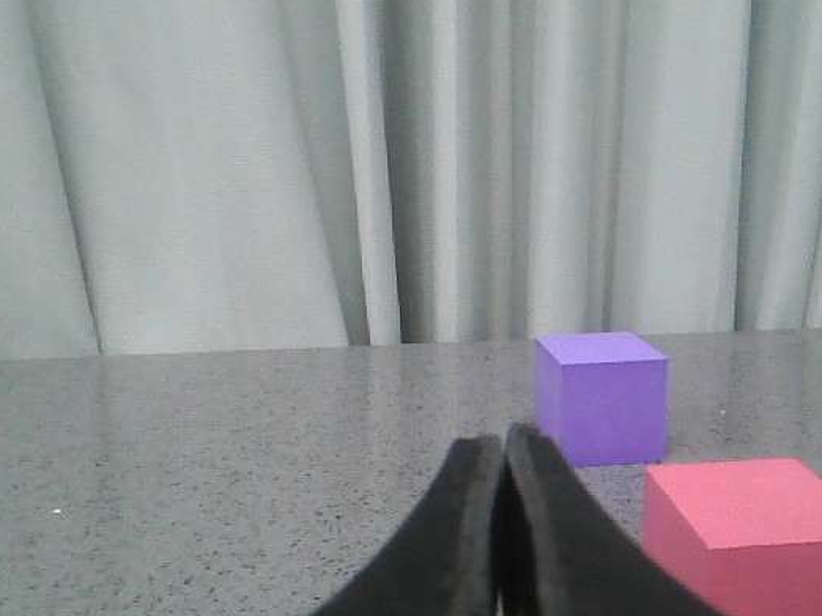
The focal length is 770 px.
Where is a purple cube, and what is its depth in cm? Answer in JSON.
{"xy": [599, 382], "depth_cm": 41.5}
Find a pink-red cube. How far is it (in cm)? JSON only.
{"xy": [756, 533], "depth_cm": 24.0}
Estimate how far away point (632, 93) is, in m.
0.683
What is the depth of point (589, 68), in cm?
66.0
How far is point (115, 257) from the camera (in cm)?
63.2
